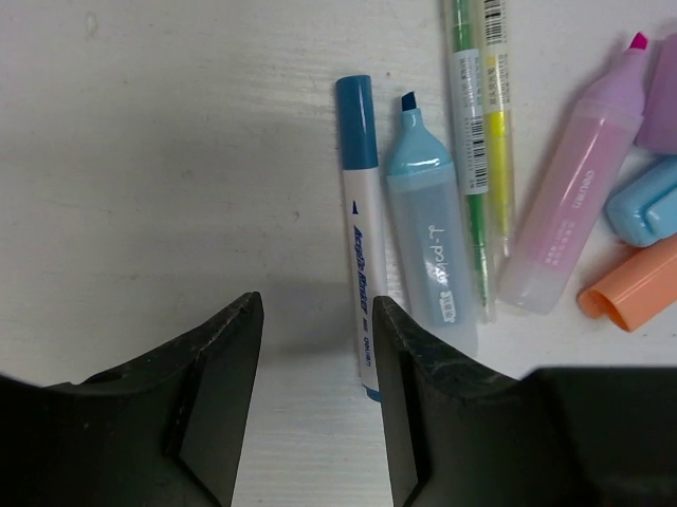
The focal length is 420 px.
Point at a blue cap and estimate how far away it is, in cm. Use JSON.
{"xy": [353, 90], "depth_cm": 13.7}
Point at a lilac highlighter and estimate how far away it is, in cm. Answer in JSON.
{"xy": [605, 124], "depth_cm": 14.3}
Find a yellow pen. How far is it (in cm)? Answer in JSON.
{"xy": [492, 21], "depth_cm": 13.8}
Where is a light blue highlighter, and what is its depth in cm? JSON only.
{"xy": [642, 210], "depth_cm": 15.1}
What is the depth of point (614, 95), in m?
0.143
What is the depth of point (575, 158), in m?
0.147
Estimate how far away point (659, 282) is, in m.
0.156
